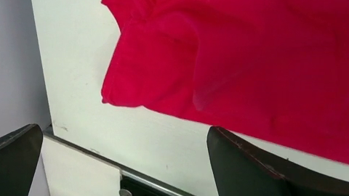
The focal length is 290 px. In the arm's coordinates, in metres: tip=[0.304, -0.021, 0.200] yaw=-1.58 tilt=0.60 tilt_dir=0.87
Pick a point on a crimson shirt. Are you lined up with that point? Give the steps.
Crimson shirt: at (254, 27)
Spot straight below the gripper: (213, 36)
Offset right in the image ≈ 0.038 m
Offset up in the image ≈ 0.014 m
Image right, in the arm's axes = (cos(yaw), sin(yaw)) = (cos(-1.58), sin(-1.58)) = (-0.009, -1.000)
Image up, in the arm's axes = (-sin(yaw), cos(yaw)) = (1.000, -0.009)
Move = offset right × image right + offset up × image up = 0.038 × (-0.009, -1.000) + 0.014 × (1.000, -0.009) = (0.014, -0.038) m
New position = tip + move = (0.304, -0.021) + (0.014, -0.038) = (0.318, -0.059) m
Distance to move = √(0.014² + (-0.038)²) = 0.040 m
Lined up (within 0.02 m)? 0.040 ≥ 0.02, so no
